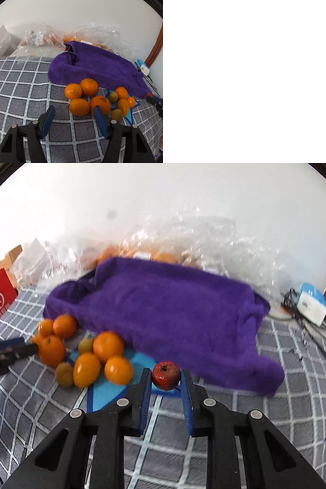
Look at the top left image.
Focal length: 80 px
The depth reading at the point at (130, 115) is 6.3 inches.
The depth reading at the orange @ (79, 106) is 4.7 inches.
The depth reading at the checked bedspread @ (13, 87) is 4.8 inches.
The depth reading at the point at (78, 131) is 4.3 inches.
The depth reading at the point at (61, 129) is 4.1 inches.
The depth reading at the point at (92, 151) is 3.4 inches.
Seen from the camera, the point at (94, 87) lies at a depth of 6.2 inches.
